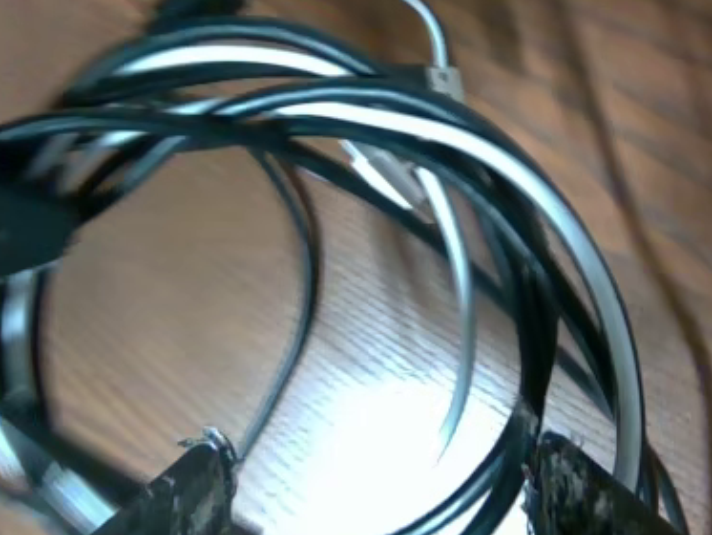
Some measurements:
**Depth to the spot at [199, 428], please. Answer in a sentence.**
Looking through the camera, the spot at [199, 428] is about 27.8 centimeters away.

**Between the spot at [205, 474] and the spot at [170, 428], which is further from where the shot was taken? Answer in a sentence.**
For the spot at [170, 428] versus the spot at [205, 474], the deeper object is the spot at [170, 428].

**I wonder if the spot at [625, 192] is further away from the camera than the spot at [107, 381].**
nope

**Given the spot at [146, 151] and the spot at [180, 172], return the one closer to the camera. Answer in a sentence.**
Between the spot at [146, 151] and the spot at [180, 172], the one more in the foreground is the spot at [146, 151].

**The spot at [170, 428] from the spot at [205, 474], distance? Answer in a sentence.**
As the crow flies, the spot at [170, 428] to the spot at [205, 474] is 21.2 centimeters.

